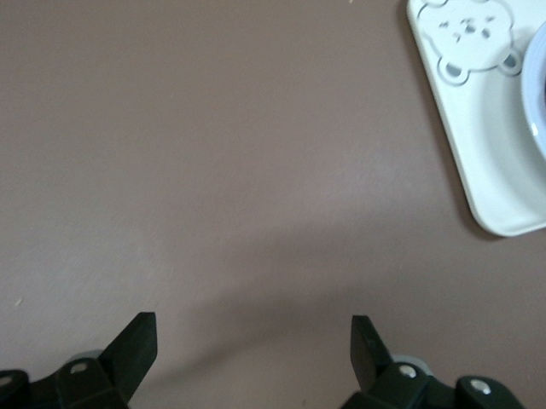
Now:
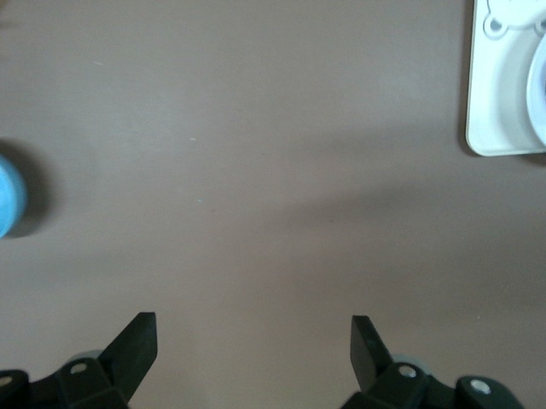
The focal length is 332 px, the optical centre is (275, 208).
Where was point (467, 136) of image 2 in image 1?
[475, 215]
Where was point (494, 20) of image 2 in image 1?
[449, 65]
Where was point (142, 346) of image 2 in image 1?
on the gripper
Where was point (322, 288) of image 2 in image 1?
out of view
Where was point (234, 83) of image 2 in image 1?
[89, 195]
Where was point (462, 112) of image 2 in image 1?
[454, 181]
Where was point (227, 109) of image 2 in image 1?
[80, 238]
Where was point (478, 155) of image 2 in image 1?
[497, 236]
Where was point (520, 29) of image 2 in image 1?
[484, 70]
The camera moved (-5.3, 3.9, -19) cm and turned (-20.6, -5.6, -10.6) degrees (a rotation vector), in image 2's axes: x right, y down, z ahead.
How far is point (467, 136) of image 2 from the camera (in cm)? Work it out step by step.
Same point in image 1: (475, 215)
Lens distortion: small
Corrected for the turn = (475, 215) rotated by (20.6, 5.6, 10.6) degrees = (538, 134)
Parallax in x = 538 - 467 = 71 px
Pixels from centre = 538 - 275 = 263 px
Depth = (focal length * move right - pixels from centre * move ahead) / parallax = (332 * (-5.3) - 263 * (-19)) / 71 = (-1759.6 - (-4997)) / 71 = 3237.4 / 71 = 45.6 cm
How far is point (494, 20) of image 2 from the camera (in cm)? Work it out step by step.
Same point in image 1: (449, 65)
Lens distortion: small
Corrected for the turn = (449, 65) rotated by (20.6, 5.6, 10.6) degrees = (592, -74)
Parallax in x = 592 - 494 = 98 px
Pixels from centre = 592 - 275 = 317 px
Depth = (focal length * move right - pixels from centre * move ahead) / parallax = (332 * (-5.3) - 317 * (-19)) / 98 = (-1759.6 - (-6023)) / 98 = 4263.4 / 98 = 43.5 cm
